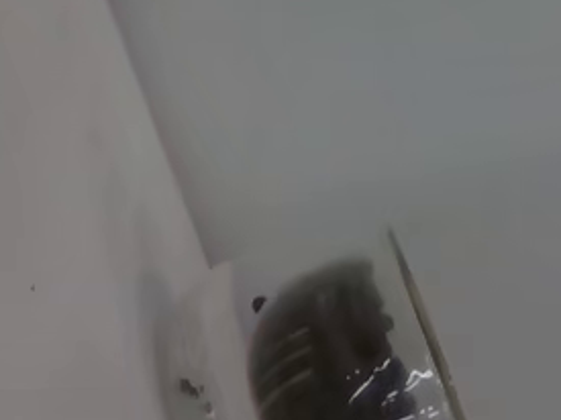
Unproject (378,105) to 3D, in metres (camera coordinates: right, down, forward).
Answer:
(0.043, -0.047, 0.555)

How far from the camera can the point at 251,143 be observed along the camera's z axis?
0.556 meters

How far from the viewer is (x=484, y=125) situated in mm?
562

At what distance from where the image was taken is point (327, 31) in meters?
0.543

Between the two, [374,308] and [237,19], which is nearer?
[374,308]

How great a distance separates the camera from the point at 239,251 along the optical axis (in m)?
0.572

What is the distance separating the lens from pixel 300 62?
0.547 meters

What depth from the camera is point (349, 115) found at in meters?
0.556

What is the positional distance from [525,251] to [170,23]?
193mm

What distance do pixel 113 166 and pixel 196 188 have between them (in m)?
0.158

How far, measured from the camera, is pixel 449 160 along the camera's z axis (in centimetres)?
56.6

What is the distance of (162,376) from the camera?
1.176 feet

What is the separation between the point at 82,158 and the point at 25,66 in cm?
4.3

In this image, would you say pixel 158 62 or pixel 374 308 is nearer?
pixel 374 308

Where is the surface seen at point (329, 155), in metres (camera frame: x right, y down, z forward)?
(0.022, -0.024, 0.561)

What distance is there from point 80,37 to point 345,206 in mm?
185

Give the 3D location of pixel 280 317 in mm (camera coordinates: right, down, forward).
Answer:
(0, 30, 345)

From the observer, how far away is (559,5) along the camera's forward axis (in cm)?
54.7

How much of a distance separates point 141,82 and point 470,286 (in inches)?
7.02

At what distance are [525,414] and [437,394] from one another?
0.901 ft
